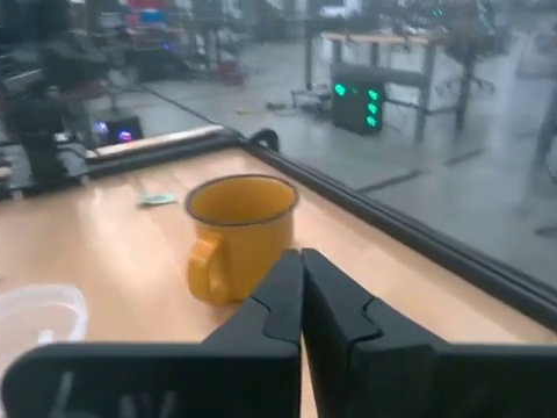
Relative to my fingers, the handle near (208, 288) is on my left.
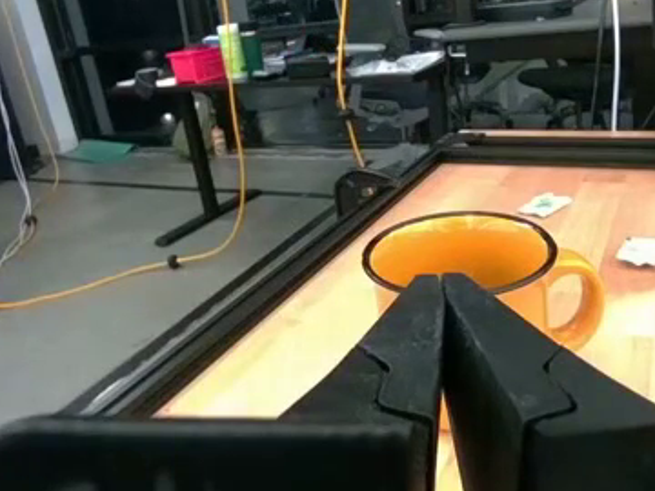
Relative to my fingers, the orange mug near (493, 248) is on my right.
